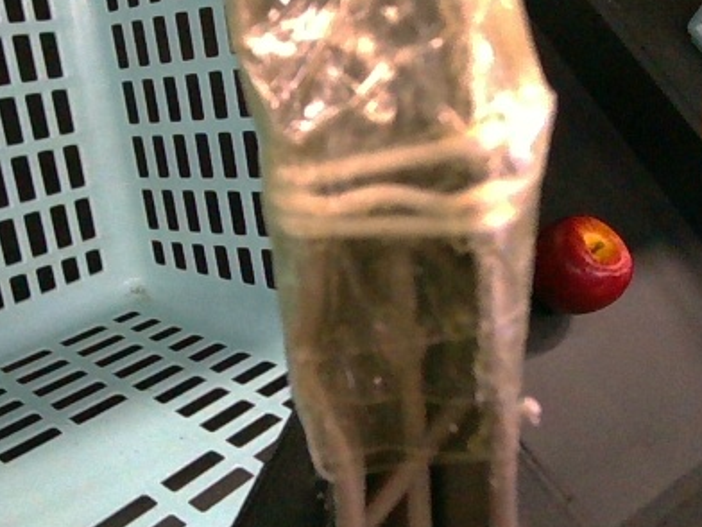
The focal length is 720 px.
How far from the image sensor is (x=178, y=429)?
270mm

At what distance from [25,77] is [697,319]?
0.637m

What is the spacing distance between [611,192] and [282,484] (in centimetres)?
73.7

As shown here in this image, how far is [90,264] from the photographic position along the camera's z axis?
1.135 ft

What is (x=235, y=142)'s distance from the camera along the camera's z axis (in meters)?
0.291

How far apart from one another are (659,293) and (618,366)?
0.117 metres

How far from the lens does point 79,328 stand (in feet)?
1.117

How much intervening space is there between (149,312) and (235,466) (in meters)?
0.127

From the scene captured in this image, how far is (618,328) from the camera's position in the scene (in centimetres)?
65.2

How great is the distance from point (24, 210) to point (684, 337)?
1.954 feet

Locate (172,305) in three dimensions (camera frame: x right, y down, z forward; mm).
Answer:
(-87, 20, 347)

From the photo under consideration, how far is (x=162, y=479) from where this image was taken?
24.7cm

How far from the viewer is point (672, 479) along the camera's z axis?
23.14 inches

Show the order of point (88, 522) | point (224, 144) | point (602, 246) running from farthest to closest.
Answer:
point (602, 246), point (224, 144), point (88, 522)

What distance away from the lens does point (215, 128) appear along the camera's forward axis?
29.6cm

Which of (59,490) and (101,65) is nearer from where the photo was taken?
(59,490)

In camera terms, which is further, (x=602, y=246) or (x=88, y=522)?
(x=602, y=246)

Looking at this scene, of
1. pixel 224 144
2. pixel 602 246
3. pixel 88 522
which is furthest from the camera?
pixel 602 246

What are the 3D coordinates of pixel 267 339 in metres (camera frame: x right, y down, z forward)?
(-0.036, 0.033, 0.312)

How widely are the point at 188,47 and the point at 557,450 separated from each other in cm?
41.7

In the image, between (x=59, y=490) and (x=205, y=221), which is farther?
(x=205, y=221)

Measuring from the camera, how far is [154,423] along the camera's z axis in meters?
0.273

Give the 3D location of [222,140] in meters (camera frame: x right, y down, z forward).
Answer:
(-0.054, -0.051, 0.295)
